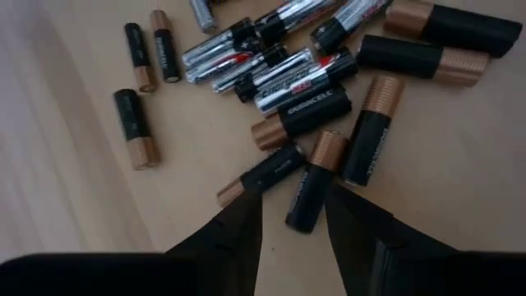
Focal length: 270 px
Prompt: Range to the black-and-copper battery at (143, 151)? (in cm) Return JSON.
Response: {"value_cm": 15.2}

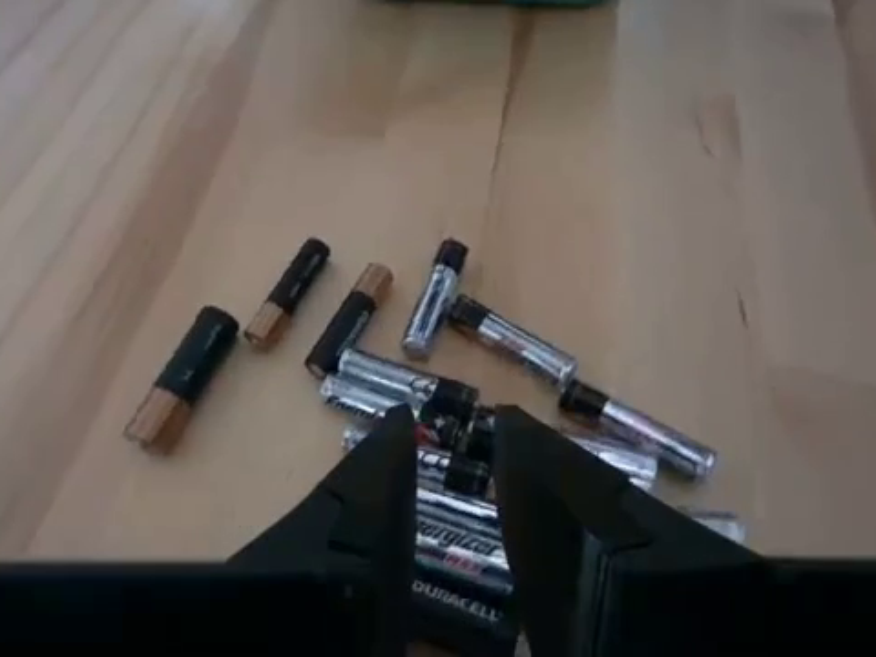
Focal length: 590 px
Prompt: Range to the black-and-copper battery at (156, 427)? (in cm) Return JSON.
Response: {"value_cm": 17.5}

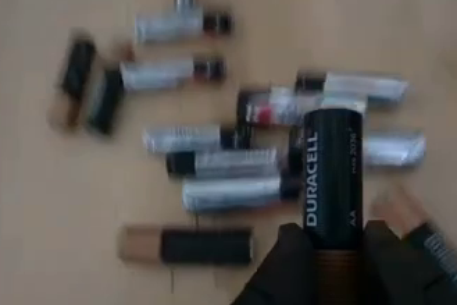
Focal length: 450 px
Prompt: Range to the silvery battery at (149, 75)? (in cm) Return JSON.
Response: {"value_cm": 18.9}

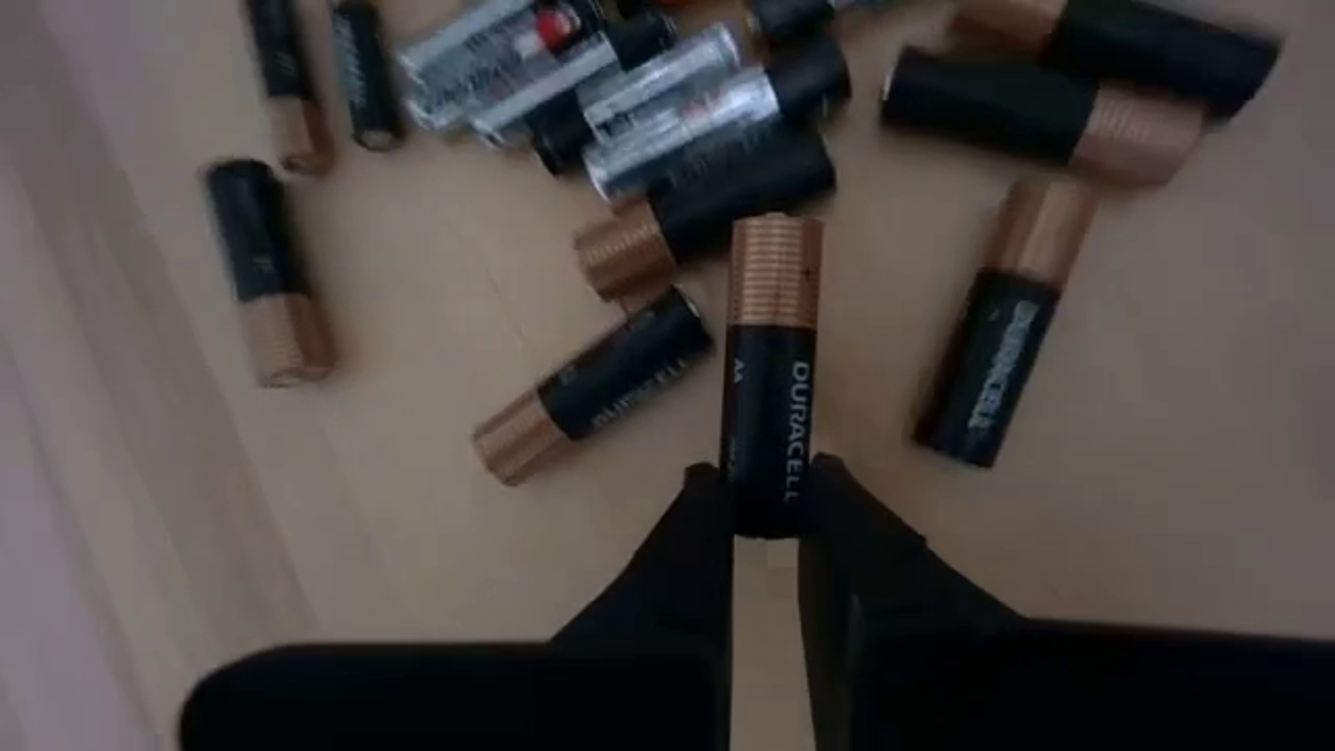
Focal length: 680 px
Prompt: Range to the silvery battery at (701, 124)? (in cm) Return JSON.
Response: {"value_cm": 12.4}

